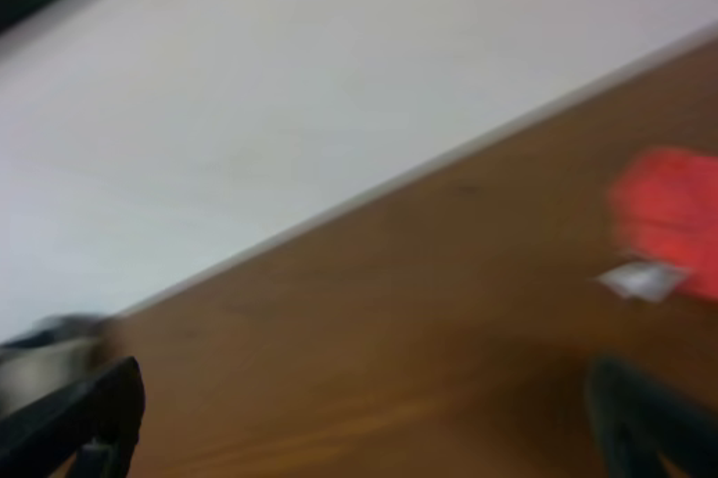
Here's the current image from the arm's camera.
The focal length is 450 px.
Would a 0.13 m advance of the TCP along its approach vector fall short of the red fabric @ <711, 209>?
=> Yes.
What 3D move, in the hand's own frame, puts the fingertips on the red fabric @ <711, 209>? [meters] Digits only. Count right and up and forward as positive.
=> (0.301, -0.075, 0.286)
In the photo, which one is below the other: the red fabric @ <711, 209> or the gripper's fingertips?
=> The gripper's fingertips.
